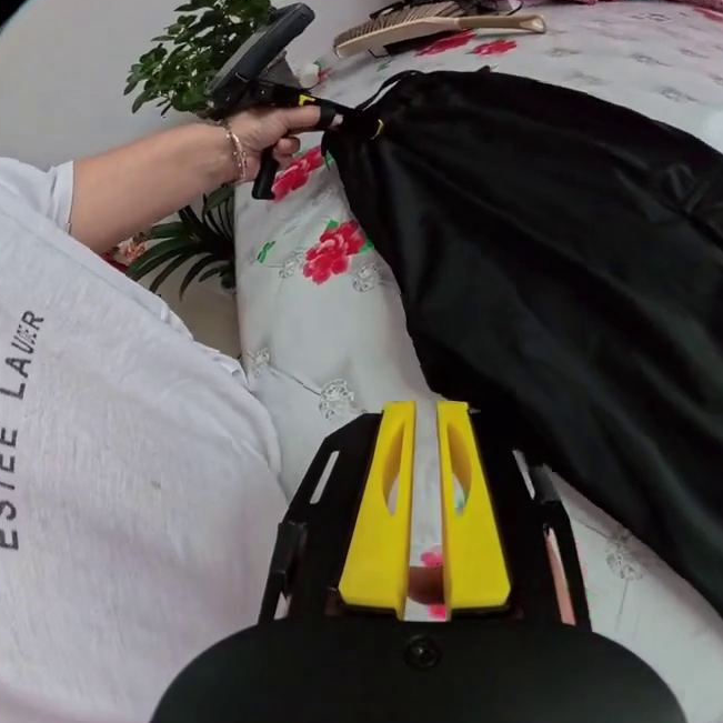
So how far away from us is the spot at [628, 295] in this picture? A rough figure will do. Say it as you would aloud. One hundred forty-four millimetres.
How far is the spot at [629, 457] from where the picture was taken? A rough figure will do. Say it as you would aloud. One hundred twenty-two millimetres.
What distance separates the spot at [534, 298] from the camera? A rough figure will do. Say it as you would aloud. One hundred eighty-two millimetres.
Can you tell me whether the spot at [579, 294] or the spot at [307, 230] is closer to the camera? The spot at [579, 294].
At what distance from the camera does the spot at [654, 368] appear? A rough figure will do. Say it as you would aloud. One hundred twenty-six millimetres.
